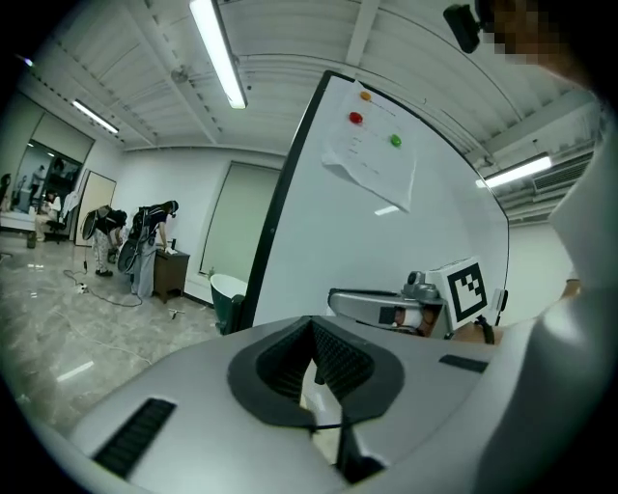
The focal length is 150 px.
Prompt: nearer the camera? the spot at pixel <197, 274> or the spot at pixel <427, 314>
Response: spot at pixel <427, 314>

Prompt: What's the z-distance of the spot at pixel <329, 175> from the camera? Report lengths in cm.
Response: 23.6

Prompt: the depth at the spot at pixel <181, 296>? Report lengths in cm.
Response: 196.4

Prompt: What's the depth of the spot at pixel <416, 332> in this frame? Report lengths in cm.
Response: 13.5

Prompt: How far off is the spot at pixel <352, 120> from whoever took this picture? Report lengths in cm.
Response: 24.8

Prompt: Between the spot at pixel <427, 314> and the spot at pixel <393, 159>, what's the distance? Report lengths in cm.
Response: 30.1

Prompt: How far does the spot at pixel <393, 159> lie from the point of view of this shot? Report lengths in cm.
Response: 26.3

Prompt: The spot at pixel <329, 175> is how far from the spot at pixel <181, 296>? Report lengths in cm.
Response: 300.2

